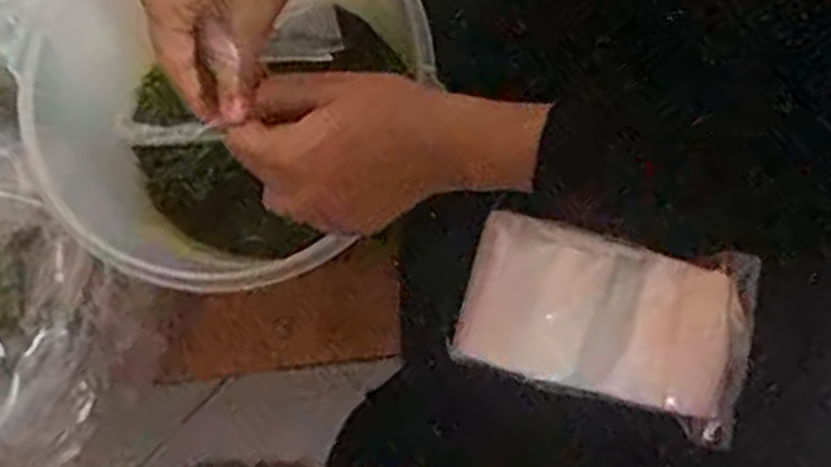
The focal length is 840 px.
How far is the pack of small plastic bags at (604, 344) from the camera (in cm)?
43.2
